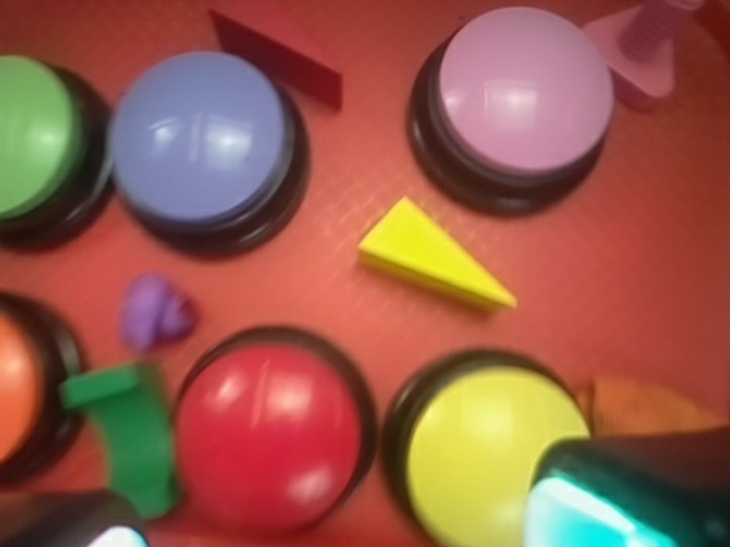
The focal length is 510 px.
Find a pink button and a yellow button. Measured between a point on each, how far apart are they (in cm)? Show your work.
Pink button: at (524, 89), depth ≈ 19.6 cm
Yellow button: at (494, 463), depth ≈ 18.3 cm
Offset in the image plane ≈ 14.5 cm
Depth offset = 19.6 - 18.3 = 1.3 cm
Total distance = sqrt(offset in the image plane^2 + depth offset^2) = sqrt(14.5^2 + 1.3^2) = 14.6 cm
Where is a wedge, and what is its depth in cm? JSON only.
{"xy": [432, 255], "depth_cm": 19.8}
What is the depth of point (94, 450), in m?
0.220
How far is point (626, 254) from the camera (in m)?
0.226
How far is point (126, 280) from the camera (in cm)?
22.5
